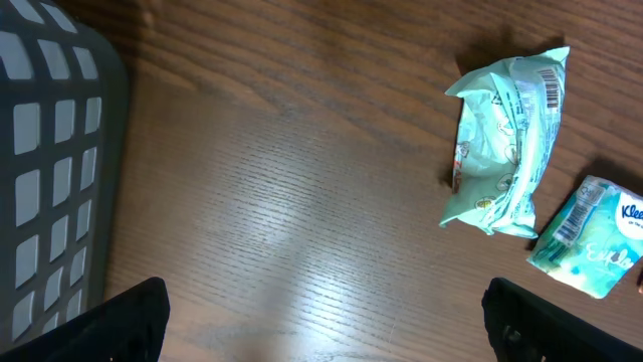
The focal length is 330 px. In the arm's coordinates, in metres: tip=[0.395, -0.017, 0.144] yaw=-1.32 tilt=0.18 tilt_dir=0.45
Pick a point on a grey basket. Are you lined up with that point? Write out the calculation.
Grey basket: at (63, 79)
Spot straight below the gripper: (330, 170)
Offset right in the picture: about -0.131 m
Offset up in the picture: about 0.062 m
Picture right, in the arm's axes = (cos(yaw), sin(yaw)) = (cos(-1.32), sin(-1.32)) = (0.248, -0.969)
Picture up, in the arm's axes = (-sin(yaw), cos(yaw)) = (0.969, 0.248)
Move = offset right * picture right + offset up * picture up = -0.131 * (0.248, -0.969) + 0.062 * (0.969, 0.248) = (0.028, 0.142) m
Target = tip + move = (0.395, -0.017) + (0.028, 0.142) = (0.423, 0.125) m
Distance to move = sqrt(0.028^2 + 0.142^2) = 0.145 m
Lined up (within 0.02 m)? 0.145 >= 0.02, so no
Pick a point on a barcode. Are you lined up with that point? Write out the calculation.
Barcode: at (548, 74)
Spot straight below the gripper: (330, 170)
Offset right in the picture: about 0.128 m
Offset up in the picture: about 0.068 m
Picture right, in the arm's axes = (cos(yaw), sin(yaw)) = (cos(-1.32), sin(-1.32)) = (0.248, -0.969)
Picture up, in the arm's axes = (-sin(yaw), cos(yaw)) = (0.969, 0.248)
Move = offset right * picture right + offset up * picture up = 0.128 * (0.248, -0.969) + 0.068 * (0.969, 0.248) = (0.098, -0.107) m
Target = tip + move = (0.395, -0.017) + (0.098, -0.107) = (0.493, -0.124) m
Distance to move = sqrt(0.098^2 + (-0.107)^2) = 0.145 m
Lined up (within 0.02 m)? 0.145 >= 0.02, so no
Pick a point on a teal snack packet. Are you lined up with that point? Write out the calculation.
Teal snack packet: at (512, 92)
Spot straight below the gripper: (330, 170)
Offset right in the picture: about 0.103 m
Offset up in the picture: about 0.058 m
Picture right, in the arm's axes = (cos(yaw), sin(yaw)) = (cos(-1.32), sin(-1.32)) = (0.248, -0.969)
Picture up, in the arm's axes = (-sin(yaw), cos(yaw)) = (0.969, 0.248)
Move = offset right * picture right + offset up * picture up = 0.103 * (0.248, -0.969) + 0.058 * (0.969, 0.248) = (0.082, -0.085) m
Target = tip + move = (0.395, -0.017) + (0.082, -0.085) = (0.477, -0.102) m
Distance to move = sqrt(0.082^2 + (-0.085)^2) = 0.118 m
Lined up (within 0.02 m)? 0.118 >= 0.02, so no
